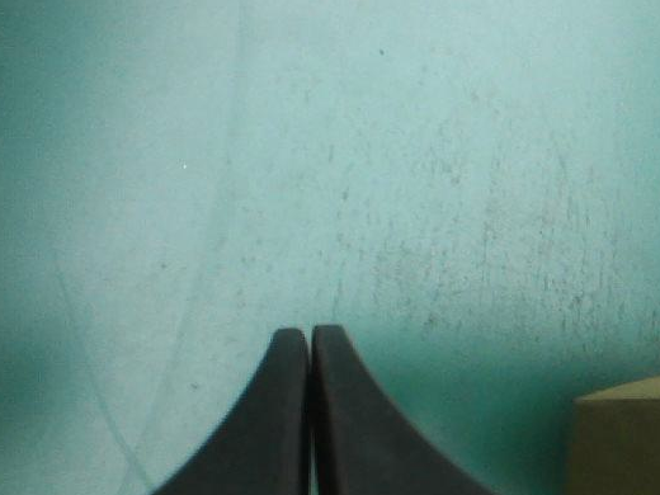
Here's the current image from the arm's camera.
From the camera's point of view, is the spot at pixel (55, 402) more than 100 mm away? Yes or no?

Yes

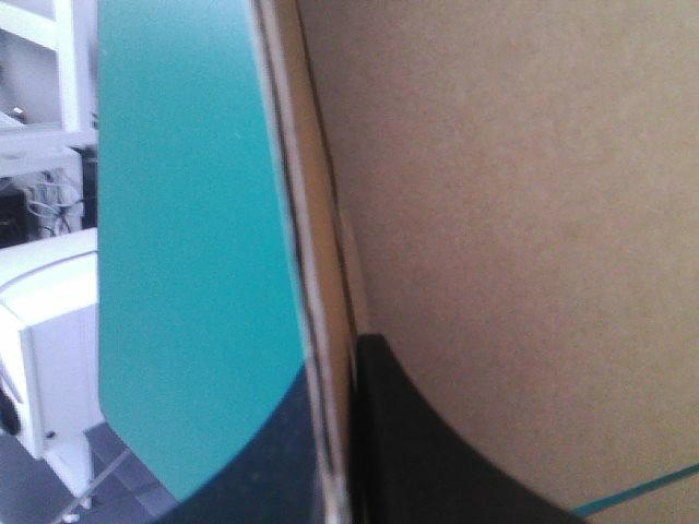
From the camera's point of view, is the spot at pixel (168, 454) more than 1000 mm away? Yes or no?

No

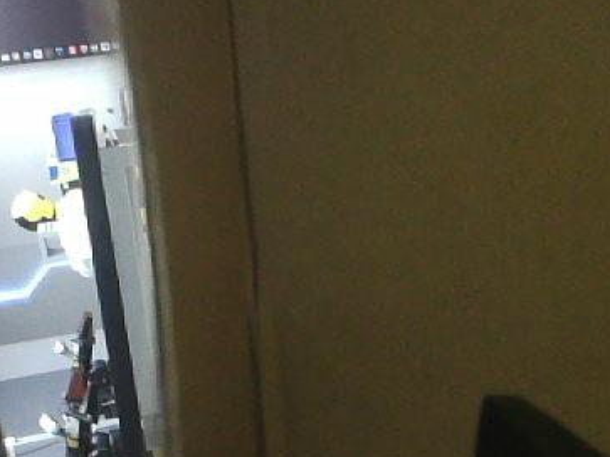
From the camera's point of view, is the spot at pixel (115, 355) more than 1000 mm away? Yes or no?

Yes

